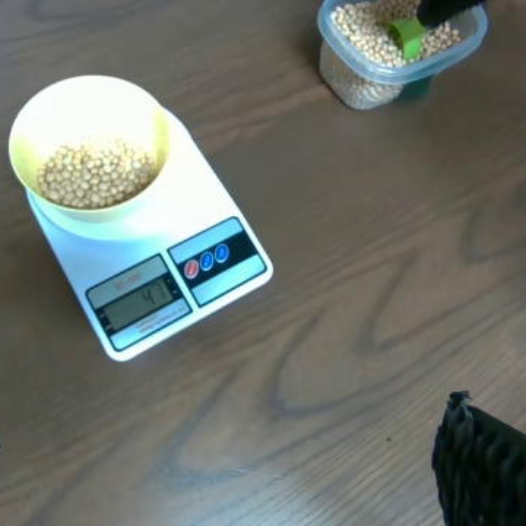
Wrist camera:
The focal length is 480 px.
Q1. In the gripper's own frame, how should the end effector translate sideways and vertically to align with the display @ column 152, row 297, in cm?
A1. left 5.3 cm; down 11.6 cm

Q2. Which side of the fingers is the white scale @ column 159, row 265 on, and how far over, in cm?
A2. left 4.8 cm

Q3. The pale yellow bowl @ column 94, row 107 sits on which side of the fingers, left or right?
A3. left

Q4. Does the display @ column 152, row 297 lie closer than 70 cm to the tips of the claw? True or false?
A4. true

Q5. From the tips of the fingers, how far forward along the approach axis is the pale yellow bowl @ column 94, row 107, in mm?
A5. 327 mm

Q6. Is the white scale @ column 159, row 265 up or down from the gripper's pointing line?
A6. down

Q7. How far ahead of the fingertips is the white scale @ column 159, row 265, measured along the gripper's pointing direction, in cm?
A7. 27.1 cm

